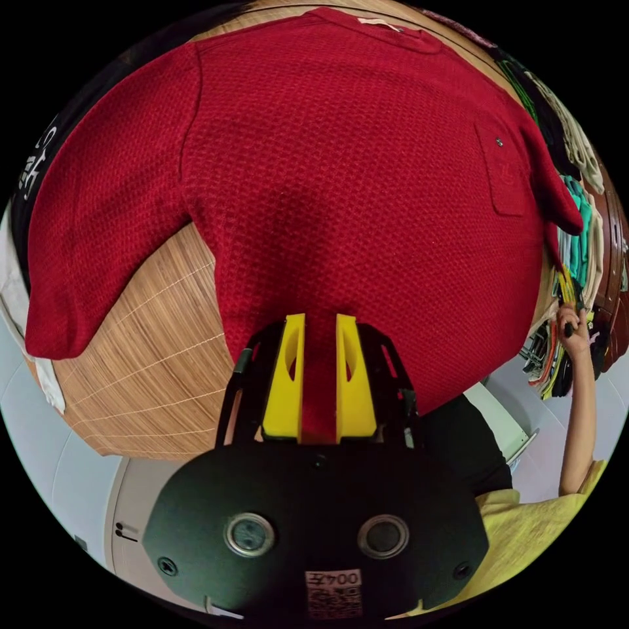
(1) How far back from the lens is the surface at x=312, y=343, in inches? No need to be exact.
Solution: Estimated at 10 in.
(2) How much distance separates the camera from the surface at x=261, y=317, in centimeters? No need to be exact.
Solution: Roughly 21 cm from the viewpoint.
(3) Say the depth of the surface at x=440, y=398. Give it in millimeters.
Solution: I'd say 351 mm.
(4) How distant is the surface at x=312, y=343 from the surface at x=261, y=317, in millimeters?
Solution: It comes to 76 mm.
